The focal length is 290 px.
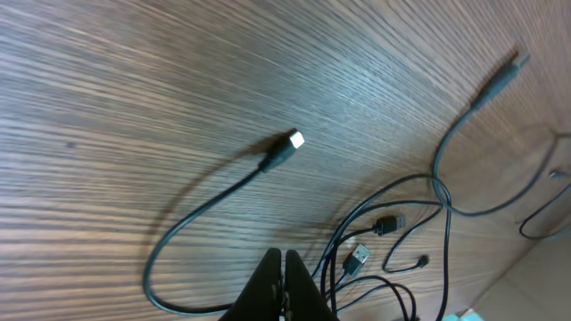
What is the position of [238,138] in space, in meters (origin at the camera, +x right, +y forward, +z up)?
(-0.023, 0.139, 0.011)

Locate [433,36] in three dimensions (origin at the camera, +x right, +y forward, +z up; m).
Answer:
(0.082, 0.160, 0.070)

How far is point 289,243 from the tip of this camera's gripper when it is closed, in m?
0.12

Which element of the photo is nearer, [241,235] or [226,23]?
[226,23]

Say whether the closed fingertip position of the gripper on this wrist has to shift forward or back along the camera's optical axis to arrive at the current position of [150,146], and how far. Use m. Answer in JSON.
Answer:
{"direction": "forward", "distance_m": 0.026}

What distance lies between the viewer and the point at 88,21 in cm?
8.9

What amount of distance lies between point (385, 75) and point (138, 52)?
0.12 m

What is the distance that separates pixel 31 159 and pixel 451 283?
2.064ft

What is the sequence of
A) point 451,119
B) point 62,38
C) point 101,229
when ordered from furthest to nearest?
point 451,119, point 101,229, point 62,38

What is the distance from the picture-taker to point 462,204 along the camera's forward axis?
0.33 m

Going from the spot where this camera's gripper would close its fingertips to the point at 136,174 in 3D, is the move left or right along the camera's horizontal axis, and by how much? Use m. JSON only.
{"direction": "left", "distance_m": 0.064}

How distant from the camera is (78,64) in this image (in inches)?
3.72

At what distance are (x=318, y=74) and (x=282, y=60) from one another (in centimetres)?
2.2

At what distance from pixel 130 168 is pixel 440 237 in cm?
36.1

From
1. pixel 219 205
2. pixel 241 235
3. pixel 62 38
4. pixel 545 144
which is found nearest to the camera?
pixel 62 38

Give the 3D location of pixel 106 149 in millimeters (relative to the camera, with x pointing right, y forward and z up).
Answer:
(-71, 114, 5)

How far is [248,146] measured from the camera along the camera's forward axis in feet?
0.47

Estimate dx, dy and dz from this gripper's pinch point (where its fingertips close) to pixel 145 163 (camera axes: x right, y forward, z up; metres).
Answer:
(-0.060, 0.029, 0.033)

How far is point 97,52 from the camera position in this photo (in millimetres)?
95

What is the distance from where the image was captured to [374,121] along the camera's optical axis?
17.8cm

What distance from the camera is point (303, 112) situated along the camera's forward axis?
0.15 meters

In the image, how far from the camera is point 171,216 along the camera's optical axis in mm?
147

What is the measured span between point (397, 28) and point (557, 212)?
2.408 feet

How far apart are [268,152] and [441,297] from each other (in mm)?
578

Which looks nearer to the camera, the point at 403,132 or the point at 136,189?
the point at 136,189

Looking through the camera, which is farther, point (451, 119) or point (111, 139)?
point (451, 119)

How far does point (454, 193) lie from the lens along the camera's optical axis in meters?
0.30
